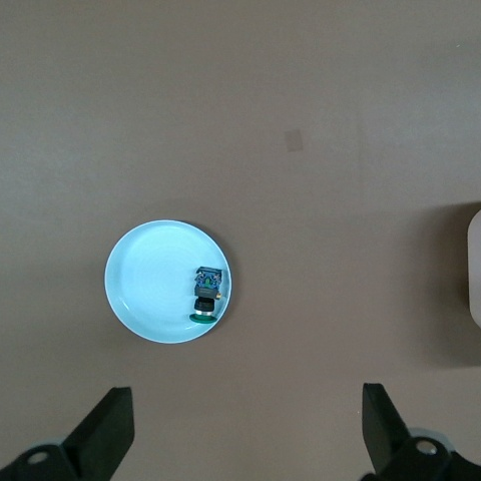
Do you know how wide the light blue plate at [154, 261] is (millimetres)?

Approx. 182 millimetres

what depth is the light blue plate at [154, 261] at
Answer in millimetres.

Approx. 579 millimetres

